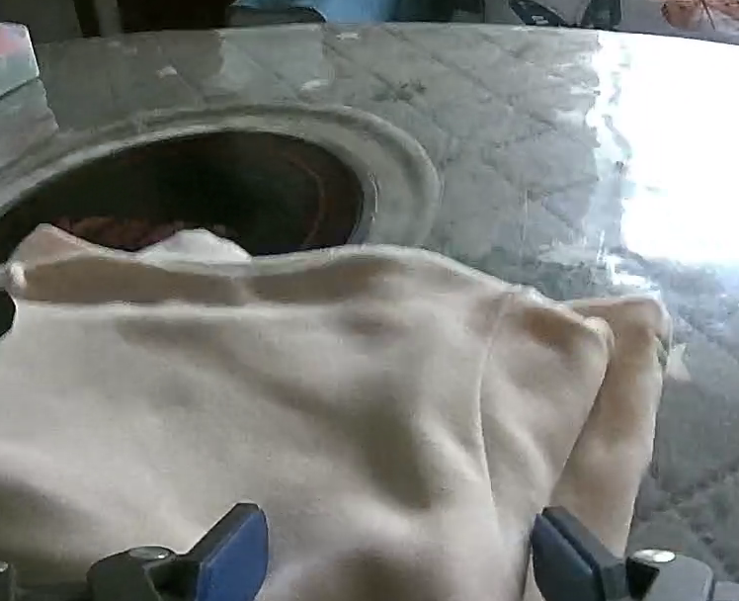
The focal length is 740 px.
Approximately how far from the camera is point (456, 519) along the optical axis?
0.152 metres

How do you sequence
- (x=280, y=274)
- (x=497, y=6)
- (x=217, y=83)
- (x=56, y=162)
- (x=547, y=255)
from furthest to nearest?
(x=497, y=6), (x=217, y=83), (x=56, y=162), (x=547, y=255), (x=280, y=274)

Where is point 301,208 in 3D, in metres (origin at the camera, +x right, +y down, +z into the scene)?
(-0.033, -0.045, 0.353)

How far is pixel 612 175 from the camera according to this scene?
34.0 centimetres

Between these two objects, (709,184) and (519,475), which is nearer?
(519,475)

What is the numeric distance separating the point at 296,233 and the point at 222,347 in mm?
111

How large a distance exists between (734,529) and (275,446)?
128 mm

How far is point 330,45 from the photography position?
56.2 centimetres

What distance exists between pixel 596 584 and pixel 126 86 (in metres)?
0.556

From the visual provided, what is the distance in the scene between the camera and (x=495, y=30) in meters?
0.552

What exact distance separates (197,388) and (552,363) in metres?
0.106

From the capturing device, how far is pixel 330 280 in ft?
0.817

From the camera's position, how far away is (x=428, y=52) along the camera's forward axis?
0.520m

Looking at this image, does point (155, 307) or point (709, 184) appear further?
point (709, 184)

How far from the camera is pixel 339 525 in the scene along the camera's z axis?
16.1cm

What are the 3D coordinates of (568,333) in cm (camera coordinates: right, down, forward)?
(5.6, 0.9, 20.3)

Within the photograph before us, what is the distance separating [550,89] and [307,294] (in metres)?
0.267

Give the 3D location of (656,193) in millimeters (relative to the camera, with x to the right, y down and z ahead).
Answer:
(133, -51, 323)

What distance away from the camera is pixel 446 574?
0.139 m

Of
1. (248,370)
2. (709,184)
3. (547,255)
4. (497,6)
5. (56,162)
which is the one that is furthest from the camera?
(497,6)

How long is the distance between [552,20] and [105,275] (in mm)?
1298

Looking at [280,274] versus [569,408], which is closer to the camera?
[569,408]

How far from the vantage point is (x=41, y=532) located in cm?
17.1
